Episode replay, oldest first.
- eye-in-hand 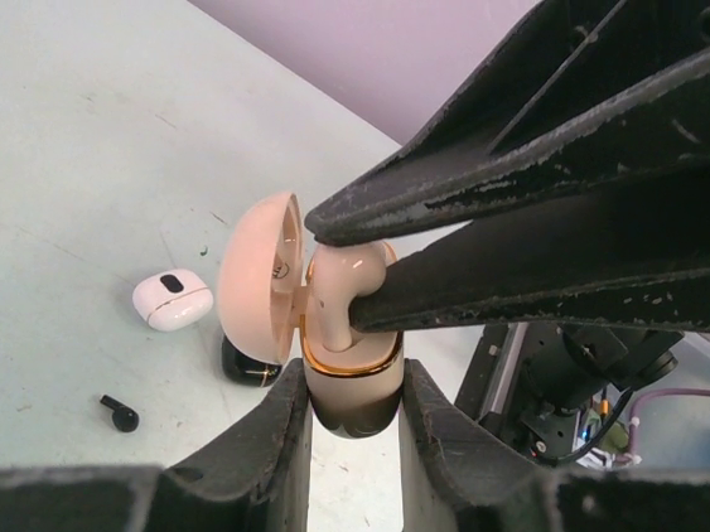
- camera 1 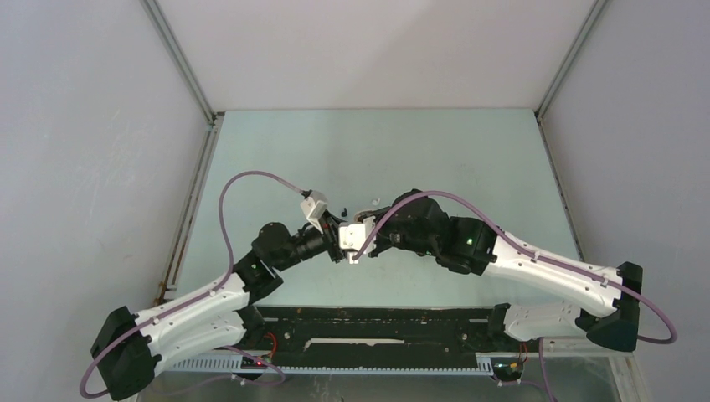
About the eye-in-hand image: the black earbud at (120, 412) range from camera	33.6 centimeters.
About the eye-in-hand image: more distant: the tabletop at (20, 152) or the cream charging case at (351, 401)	The tabletop.
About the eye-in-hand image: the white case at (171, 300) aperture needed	5.3 centimeters.
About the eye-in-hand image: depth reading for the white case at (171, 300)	38.8 centimeters.
